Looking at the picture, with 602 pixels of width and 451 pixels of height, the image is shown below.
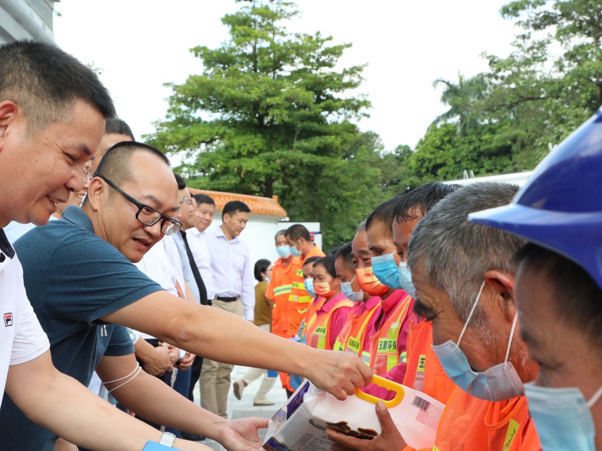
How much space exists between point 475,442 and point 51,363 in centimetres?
150

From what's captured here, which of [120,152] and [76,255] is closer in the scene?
[76,255]

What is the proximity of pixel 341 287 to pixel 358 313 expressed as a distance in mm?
1275

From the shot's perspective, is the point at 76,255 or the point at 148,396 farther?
the point at 148,396

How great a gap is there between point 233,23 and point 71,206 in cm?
2842

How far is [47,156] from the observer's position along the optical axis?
1.73 metres

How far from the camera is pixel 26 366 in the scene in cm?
204

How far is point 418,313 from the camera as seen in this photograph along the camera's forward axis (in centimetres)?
188

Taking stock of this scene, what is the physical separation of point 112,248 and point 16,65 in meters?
0.82

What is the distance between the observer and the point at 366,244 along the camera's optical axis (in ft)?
14.7

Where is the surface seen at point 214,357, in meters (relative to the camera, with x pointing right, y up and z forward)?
(-0.32, -0.48, 2.14)

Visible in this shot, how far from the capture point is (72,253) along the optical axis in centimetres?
225

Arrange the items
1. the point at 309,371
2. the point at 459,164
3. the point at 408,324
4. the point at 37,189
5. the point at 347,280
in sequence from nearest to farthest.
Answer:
1. the point at 37,189
2. the point at 309,371
3. the point at 408,324
4. the point at 347,280
5. the point at 459,164

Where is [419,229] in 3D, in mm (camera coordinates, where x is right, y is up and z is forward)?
(372, -13, 1855)

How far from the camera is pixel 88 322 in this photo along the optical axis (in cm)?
224

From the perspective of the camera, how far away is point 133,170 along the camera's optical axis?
278 cm

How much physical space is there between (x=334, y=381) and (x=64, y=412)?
97 centimetres

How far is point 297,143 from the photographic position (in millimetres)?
26629

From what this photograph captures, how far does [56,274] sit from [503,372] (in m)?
1.65

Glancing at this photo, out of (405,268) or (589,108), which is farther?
(589,108)

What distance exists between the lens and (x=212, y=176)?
26704 millimetres

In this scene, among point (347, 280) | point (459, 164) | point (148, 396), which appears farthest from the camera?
point (459, 164)

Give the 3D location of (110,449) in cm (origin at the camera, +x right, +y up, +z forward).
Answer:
(-68, -80, 207)
